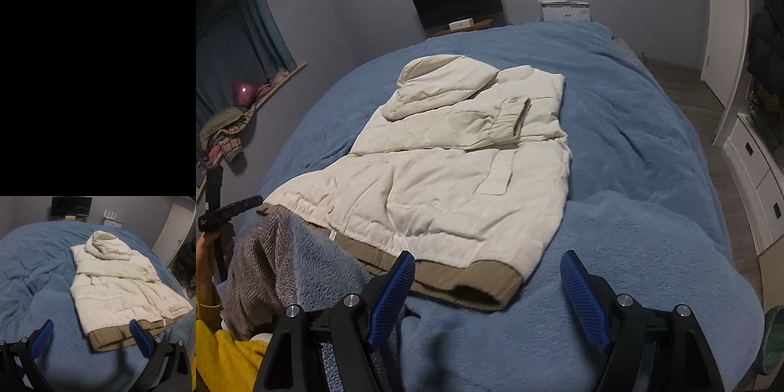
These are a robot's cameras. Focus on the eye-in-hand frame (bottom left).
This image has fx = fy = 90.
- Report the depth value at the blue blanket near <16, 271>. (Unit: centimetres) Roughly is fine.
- The camera is 30 cm from the blue blanket near <16, 271>.
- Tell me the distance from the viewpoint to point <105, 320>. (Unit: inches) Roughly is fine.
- Around 5 in.
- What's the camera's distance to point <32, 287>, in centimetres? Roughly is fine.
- I'd estimate 27 cm.
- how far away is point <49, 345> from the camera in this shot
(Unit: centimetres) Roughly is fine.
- Around 10 cm.
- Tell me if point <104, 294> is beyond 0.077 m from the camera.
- yes
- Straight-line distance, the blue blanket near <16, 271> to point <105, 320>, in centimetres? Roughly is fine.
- Straight line: 46 cm.
